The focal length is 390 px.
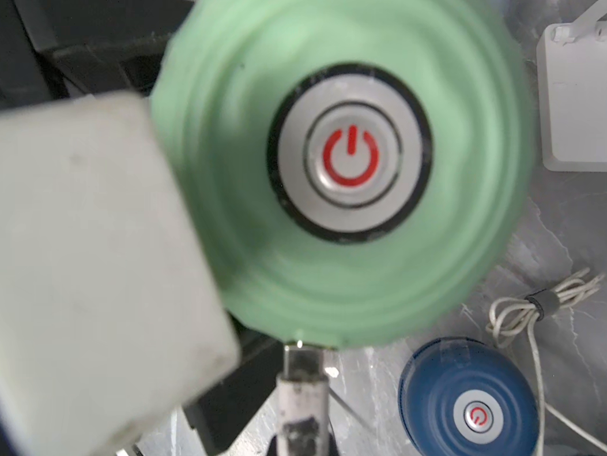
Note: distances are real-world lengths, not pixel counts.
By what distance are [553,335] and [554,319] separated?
0.01 meters

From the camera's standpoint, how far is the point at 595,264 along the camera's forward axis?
14.40 inches

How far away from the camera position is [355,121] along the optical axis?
68 millimetres

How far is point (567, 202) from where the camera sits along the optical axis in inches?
15.09

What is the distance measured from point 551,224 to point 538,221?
0.01 m

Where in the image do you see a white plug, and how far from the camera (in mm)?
[300, 400], 70 mm

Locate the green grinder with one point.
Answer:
(343, 281)

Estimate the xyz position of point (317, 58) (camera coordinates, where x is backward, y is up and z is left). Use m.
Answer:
(-0.066, 0.027, -0.002)

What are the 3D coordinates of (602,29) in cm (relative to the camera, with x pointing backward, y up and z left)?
(-37.9, 17.5, -28.3)

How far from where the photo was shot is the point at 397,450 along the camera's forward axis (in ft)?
1.15

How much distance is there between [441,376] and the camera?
0.847 ft

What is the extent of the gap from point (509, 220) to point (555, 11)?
19.00 inches

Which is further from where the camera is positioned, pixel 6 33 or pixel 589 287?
pixel 589 287

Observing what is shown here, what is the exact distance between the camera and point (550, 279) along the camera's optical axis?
368 millimetres

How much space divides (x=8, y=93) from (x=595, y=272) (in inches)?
17.32

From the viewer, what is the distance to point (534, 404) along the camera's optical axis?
0.834ft

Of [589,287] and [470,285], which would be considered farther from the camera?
[589,287]

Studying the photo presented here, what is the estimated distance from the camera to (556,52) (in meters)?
0.40

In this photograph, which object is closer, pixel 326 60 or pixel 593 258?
pixel 326 60
